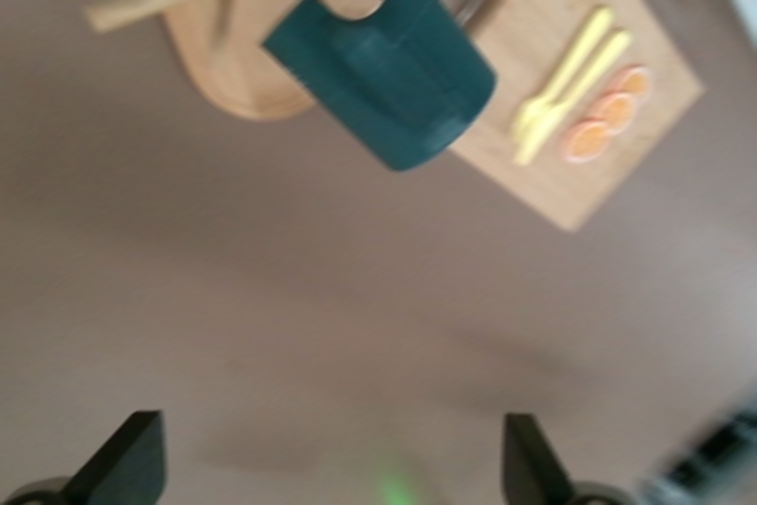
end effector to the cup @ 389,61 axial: 0.083m
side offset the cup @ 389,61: 0.018m right
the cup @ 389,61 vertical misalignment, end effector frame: 0.124m up
